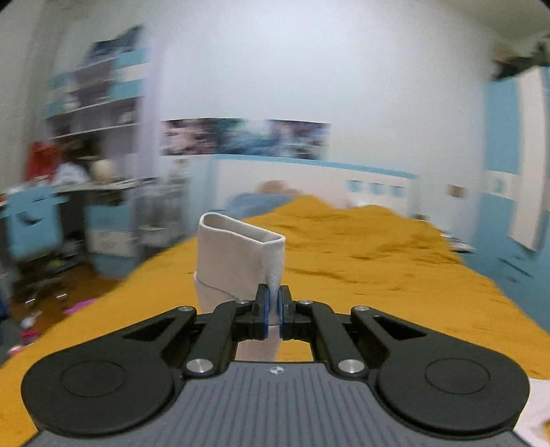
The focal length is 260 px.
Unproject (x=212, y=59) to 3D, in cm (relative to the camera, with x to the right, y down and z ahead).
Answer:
(-50.5, -132.3, 172.8)

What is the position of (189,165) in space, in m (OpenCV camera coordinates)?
(-0.680, -0.467, 1.936)

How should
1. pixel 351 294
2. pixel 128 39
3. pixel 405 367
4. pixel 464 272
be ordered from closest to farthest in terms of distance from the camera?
pixel 405 367, pixel 351 294, pixel 464 272, pixel 128 39

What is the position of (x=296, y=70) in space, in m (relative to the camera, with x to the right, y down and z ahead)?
(0.162, -1.160, 1.700)

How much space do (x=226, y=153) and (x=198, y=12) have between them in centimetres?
137.7

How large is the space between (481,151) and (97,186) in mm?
3099

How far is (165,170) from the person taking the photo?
1.963m

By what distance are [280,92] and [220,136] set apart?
1.867 ft

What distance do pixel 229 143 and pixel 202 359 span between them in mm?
1953

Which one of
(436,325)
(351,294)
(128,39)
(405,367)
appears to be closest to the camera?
(405,367)

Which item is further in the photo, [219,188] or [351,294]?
[219,188]

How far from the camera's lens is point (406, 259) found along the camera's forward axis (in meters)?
1.138

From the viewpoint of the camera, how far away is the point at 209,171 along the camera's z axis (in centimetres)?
190.7

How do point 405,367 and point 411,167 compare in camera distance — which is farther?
point 411,167

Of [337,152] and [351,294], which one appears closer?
[351,294]

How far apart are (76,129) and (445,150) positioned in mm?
3290

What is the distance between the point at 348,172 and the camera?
1.793 m

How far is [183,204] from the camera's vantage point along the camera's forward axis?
1886mm

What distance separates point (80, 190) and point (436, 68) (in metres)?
3.037

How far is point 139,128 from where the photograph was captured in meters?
1.685

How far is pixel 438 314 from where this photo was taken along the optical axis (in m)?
0.674

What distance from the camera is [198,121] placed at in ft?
6.099

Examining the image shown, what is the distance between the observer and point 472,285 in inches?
34.39
